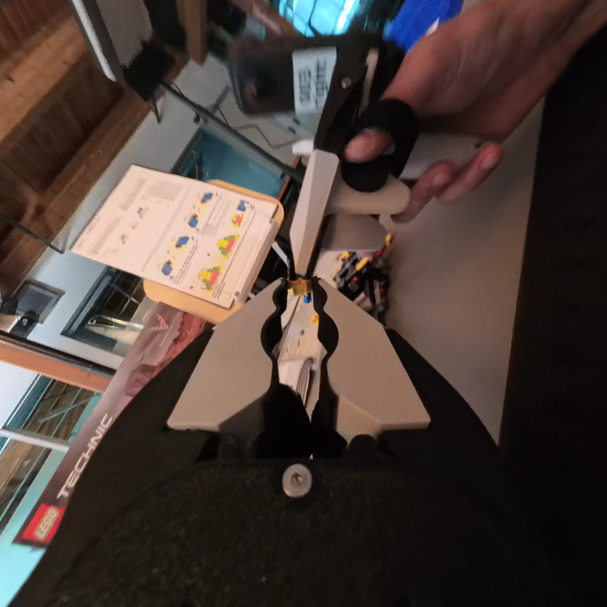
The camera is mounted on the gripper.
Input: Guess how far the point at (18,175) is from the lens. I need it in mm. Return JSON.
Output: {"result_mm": 2836}
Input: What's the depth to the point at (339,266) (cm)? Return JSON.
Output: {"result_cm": 45.7}
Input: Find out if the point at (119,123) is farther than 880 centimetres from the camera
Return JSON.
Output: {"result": false}
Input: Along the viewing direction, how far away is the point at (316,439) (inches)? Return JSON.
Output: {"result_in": 10.0}
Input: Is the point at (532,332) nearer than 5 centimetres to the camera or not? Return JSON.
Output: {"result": false}
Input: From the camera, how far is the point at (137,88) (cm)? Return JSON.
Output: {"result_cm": 69.7}
